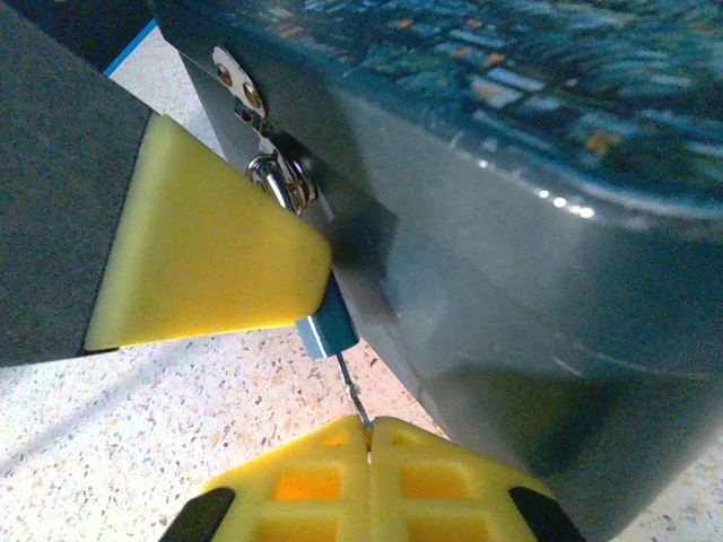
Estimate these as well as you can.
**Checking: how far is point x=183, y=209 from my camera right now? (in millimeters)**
65

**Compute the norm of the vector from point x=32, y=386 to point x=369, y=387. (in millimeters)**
234

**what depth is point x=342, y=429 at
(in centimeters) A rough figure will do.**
8

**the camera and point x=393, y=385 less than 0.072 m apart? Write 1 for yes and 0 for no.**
0

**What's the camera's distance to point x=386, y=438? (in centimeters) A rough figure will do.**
8

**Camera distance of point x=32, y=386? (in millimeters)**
269

